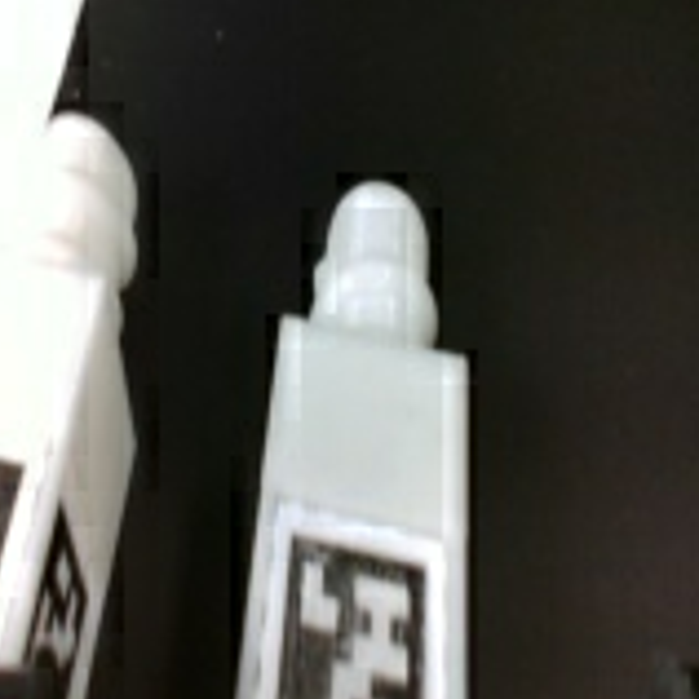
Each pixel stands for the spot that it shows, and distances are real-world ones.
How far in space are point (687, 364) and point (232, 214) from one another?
0.328ft

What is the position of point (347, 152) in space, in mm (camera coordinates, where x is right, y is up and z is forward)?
(-1, 27, 168)

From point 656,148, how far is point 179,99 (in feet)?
0.383

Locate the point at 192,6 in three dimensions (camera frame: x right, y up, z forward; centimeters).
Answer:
(-4.1, 5.1, 18.2)

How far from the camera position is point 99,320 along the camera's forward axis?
10.8cm

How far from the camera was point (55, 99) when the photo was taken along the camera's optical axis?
0.166 meters

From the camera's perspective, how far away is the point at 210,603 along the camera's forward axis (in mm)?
125

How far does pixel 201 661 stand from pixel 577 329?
88mm

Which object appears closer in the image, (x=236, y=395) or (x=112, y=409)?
(x=112, y=409)

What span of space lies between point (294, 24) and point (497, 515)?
0.092 m

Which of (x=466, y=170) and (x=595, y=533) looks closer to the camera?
(x=595, y=533)

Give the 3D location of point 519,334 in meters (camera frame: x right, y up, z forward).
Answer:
(0.036, 0.002, 0.152)

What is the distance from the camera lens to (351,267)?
0.399 feet

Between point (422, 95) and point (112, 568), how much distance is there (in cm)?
9.9

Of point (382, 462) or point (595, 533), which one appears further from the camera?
point (595, 533)

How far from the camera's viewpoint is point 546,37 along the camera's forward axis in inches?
7.39

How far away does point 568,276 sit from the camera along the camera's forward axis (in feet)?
0.521

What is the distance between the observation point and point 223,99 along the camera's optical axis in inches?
6.73

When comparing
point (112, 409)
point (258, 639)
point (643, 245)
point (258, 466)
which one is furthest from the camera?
point (643, 245)

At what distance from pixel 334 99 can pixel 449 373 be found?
0.256ft

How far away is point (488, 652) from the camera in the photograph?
126 millimetres

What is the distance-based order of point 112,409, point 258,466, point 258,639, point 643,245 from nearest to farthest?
1. point 258,639
2. point 112,409
3. point 258,466
4. point 643,245

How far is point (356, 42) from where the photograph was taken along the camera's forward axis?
0.597 feet
